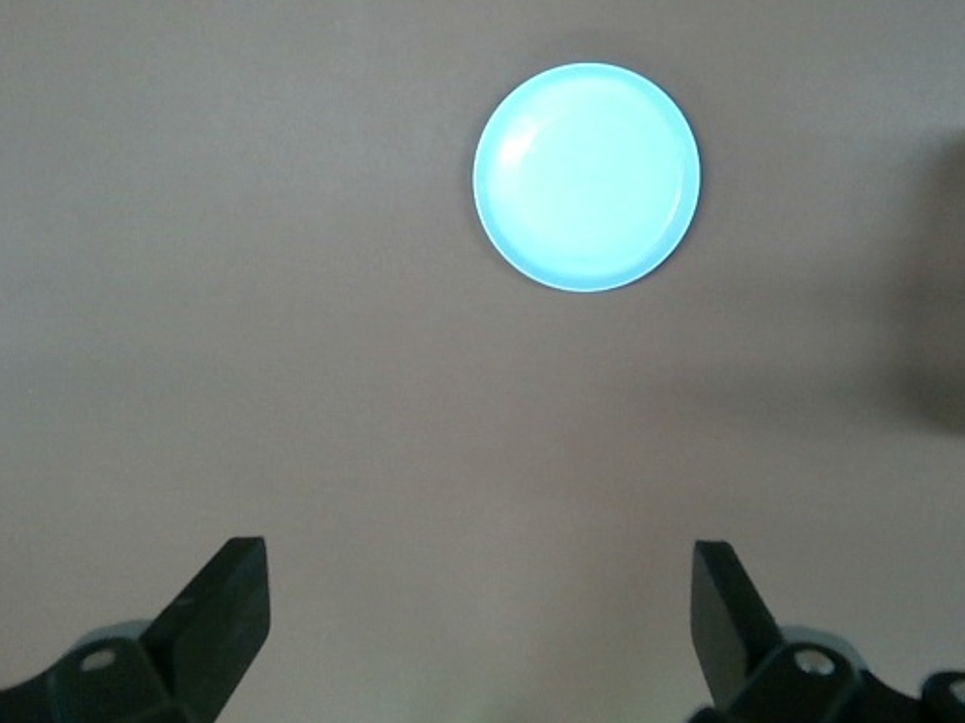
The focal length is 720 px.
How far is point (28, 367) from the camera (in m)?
0.69
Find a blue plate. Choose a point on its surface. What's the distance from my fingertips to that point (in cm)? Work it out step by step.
Where the fingertips would meet: pixel (479, 581), depth ≈ 16.4 cm
Blue plate: pixel (586, 166), depth ≈ 60.2 cm
Ahead = object depth - fingertip depth = 60.2 - 16.4 = 43.8 cm
Right of the fingertips ≈ 6.2 cm
Down from the fingertips ≈ -18.1 cm
Distance = √(ahead² + right² + down²) = √(43.8² + 6.2² + (-18.1)²) = 47.8 cm
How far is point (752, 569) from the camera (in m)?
0.65
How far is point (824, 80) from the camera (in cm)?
57.8
